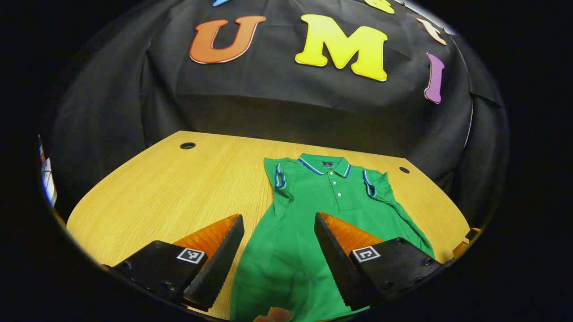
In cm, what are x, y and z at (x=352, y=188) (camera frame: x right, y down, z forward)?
(18.2, 7.7, 34.6)

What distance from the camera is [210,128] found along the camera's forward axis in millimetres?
490

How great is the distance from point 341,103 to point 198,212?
52.0 cm

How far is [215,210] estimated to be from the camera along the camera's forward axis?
233mm

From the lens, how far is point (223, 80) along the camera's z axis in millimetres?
383

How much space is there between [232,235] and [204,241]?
2.6cm

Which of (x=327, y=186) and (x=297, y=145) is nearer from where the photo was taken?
(x=327, y=186)

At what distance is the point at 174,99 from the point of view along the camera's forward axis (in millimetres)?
402

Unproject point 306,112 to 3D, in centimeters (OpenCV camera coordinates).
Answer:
(7.2, -19.0, 44.3)

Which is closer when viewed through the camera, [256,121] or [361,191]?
[361,191]

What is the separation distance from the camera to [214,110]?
442mm

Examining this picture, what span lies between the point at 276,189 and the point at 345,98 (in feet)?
1.29

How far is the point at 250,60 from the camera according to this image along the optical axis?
13.70 inches

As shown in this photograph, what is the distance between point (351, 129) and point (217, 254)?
1.739 feet

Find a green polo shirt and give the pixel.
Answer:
[310, 214]

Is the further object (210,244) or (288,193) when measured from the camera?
(288,193)

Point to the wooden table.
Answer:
(179,187)

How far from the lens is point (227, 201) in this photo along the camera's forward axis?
262 mm

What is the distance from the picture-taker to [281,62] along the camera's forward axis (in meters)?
0.36
